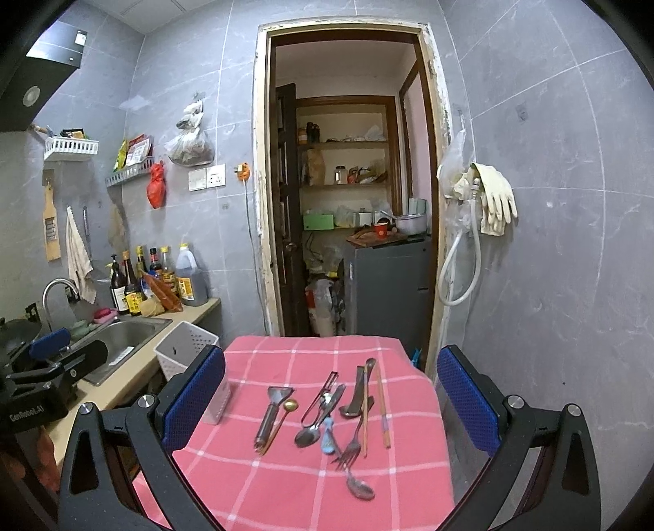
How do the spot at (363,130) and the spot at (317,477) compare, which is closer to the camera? The spot at (317,477)
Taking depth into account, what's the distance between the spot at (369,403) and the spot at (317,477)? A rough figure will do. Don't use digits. One hundred seventy-eight millimetres
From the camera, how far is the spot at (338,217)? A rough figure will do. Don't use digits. Two thousand one hundred forty-two millimetres
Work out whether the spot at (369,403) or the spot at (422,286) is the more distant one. The spot at (422,286)
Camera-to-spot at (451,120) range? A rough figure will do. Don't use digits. Seven hundred fifty-seven millimetres
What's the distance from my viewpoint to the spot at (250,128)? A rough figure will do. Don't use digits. Eight hundred thirteen millimetres
